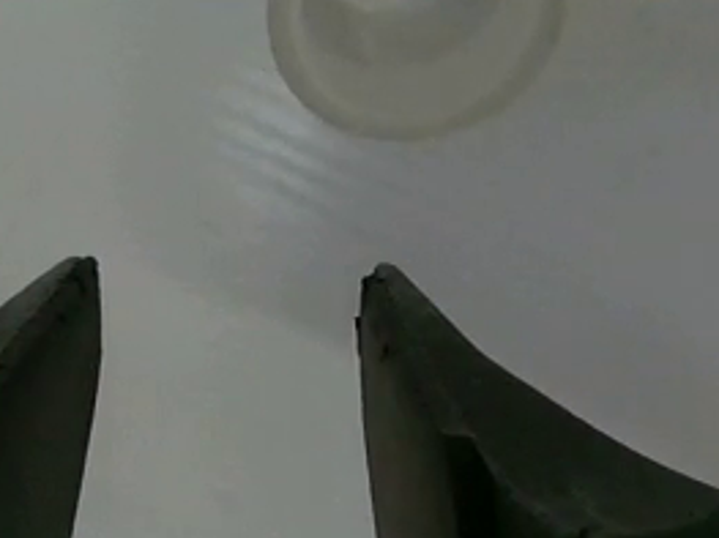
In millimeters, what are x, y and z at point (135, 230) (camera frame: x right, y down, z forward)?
(-47, -8, 222)

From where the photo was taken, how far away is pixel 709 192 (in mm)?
230

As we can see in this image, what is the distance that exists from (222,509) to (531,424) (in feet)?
0.639

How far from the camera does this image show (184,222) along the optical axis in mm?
221

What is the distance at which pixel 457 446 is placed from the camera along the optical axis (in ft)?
0.284

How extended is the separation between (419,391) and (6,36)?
128mm

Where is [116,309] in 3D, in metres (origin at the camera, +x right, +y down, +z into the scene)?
(-0.053, 0.009, 0.234)

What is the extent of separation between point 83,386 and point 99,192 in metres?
0.085

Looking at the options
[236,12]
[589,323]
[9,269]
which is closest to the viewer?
[236,12]

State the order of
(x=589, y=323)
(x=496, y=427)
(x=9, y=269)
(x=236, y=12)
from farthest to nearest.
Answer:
(x=589, y=323), (x=9, y=269), (x=236, y=12), (x=496, y=427)

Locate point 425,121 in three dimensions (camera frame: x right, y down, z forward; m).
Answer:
(0.013, -0.029, 0.212)

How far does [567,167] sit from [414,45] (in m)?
0.044

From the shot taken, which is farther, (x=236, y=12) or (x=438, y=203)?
(x=438, y=203)

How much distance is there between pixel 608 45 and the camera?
20.6 cm

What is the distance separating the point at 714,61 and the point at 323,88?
76 mm

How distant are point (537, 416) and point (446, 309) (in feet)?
0.481

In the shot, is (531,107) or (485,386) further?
(531,107)

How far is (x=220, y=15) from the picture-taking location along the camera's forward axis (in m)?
0.194

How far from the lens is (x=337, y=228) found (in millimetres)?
226

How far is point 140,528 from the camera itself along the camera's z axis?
277 mm

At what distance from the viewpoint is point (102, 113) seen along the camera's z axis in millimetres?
204

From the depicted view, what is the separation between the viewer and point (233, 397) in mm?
252

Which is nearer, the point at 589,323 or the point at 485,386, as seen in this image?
the point at 485,386
